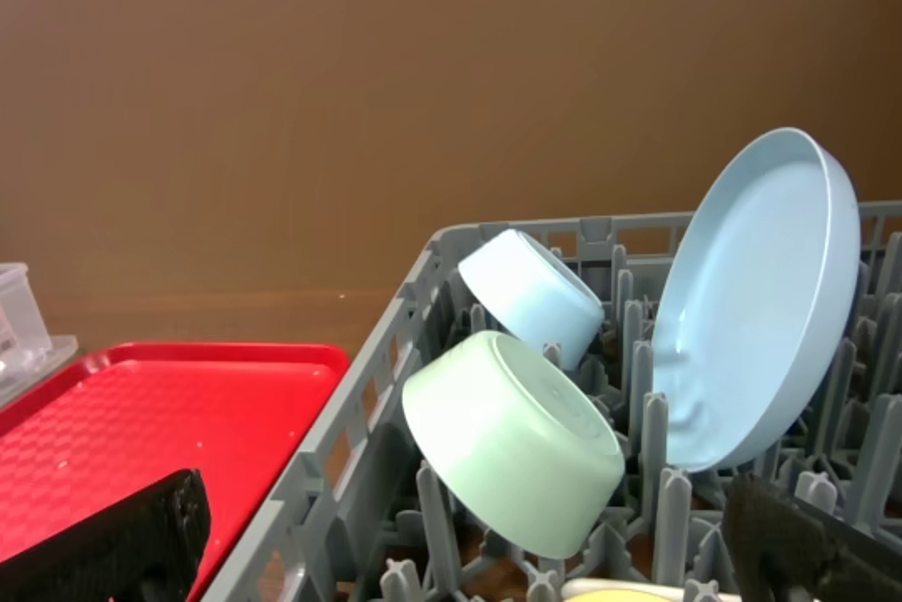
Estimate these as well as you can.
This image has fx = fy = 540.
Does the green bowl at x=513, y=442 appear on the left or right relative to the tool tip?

Right!

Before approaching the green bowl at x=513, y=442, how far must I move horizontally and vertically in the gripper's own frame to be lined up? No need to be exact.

Move the gripper 0.02 meters to the right and 0.08 meters down.

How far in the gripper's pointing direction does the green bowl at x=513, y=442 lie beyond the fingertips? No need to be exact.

Roughly 0.11 meters ahead of the tips.

